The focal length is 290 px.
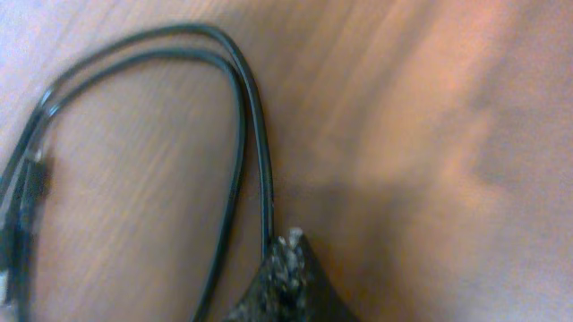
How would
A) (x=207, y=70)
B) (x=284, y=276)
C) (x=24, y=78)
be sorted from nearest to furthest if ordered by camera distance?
(x=284, y=276) → (x=207, y=70) → (x=24, y=78)

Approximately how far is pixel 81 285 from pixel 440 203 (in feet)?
0.503

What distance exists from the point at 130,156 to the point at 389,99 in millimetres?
121

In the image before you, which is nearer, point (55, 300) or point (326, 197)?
point (326, 197)

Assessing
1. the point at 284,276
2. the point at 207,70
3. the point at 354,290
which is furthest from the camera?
the point at 207,70

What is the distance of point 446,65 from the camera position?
103 millimetres

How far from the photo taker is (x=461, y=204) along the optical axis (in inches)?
3.56

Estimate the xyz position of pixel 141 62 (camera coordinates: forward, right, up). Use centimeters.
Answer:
(15.5, -7.7, 5.3)

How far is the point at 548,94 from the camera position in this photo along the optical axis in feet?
0.296

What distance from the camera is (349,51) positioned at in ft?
0.382

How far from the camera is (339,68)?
0.116 meters

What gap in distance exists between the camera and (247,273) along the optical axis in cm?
10.3

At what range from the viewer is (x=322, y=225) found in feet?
0.330

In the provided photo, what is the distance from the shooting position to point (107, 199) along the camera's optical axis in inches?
5.45

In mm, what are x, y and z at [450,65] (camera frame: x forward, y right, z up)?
(102, 59, 33)

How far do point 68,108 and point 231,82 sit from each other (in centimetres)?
10.7

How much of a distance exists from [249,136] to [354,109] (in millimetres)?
44

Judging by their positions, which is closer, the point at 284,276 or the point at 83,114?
the point at 284,276

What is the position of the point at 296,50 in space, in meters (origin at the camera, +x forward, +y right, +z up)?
(0.125, 0.006, 0.047)

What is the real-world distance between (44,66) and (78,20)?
0.121 feet

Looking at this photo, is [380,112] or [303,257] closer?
[303,257]

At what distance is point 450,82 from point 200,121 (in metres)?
0.102

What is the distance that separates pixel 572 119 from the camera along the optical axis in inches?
3.42
